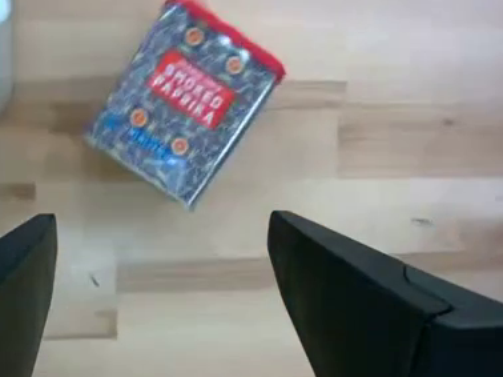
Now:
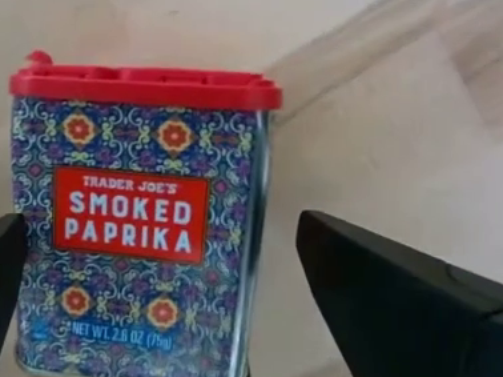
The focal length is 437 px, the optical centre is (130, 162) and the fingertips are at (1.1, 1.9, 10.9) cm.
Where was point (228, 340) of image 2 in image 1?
[204, 174]
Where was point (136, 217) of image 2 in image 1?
[193, 93]
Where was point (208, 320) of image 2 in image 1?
[200, 160]
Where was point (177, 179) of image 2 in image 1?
[223, 86]
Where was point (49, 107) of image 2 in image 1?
[188, 18]
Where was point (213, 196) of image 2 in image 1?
[235, 102]
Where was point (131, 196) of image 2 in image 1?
[197, 82]
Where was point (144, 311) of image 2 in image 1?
[171, 140]
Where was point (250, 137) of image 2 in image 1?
[264, 85]
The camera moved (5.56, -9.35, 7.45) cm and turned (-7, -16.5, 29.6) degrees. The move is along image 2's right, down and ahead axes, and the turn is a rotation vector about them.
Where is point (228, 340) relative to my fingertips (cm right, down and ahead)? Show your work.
Match in image 1: (204, 174)
Lens distortion: small
With the camera's turn undone = (204, 174) rotated by (7, 16.5, -29.6) degrees = (321, 45)
Shift in y = 45 - 340 = -295 px
Pixels from centre = 45 - 162 = -117 px
Depth = (focal length × move down - pixels from centre × move ahead) / shift = (437 × (-9.35) - (-117) × 7.45) / (-295) = (-4085.95 - (-871.65)) / (-295) = -3214.3 / (-295) = 10.9 cm
Right of the camera = (x - centre x) × depth / focal length = (228 - 130) × 10.9 / 437 = 2.4 cm
Down from the camera = (y - centre y) × depth / focal length = (340 - 162) × 10.9 / 437 = 4.4 cm
From the fingertips = (right, down, depth) - fingertips = (2.4, 4.4, 10.9) - (1.1, 1.9, 10.9) = (1.3, 2.5, 0.0) cm
Between the fingers? no
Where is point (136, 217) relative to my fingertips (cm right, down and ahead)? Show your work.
Match in image 1: (193, 93)
Lens distortion: small
With the camera's turn undone = (193, 93) rotated by (7, 16.5, -29.6) degrees = (266, -27)
Shift in y = -27 - 217 = -244 px
Pixels from centre = -27 - 162 = -189 px
Depth = (focal length × move down - pixels from centre × move ahead) / shift = (437 × (-9.35) - (-189) × 7.45) / (-244) = (-4085.95 - (-1408.05)) / (-244) = -2677.9 / (-244) = 11.0 cm
Right of the camera = (x - centre x) × depth / focal length = (136 - 130) × 11.0 / 437 = 0.2 cm
Down from the camera = (y - centre y) × depth / focal length = (217 - 162) × 11.0 / 437 = 1.4 cm
From the fingertips = (right, down, depth) - fingertips = (0.2, 1.4, 11.0) - (1.1, 1.9, 10.9) = (-0.9, -0.5, 0.1) cm
Between the fingers? yes
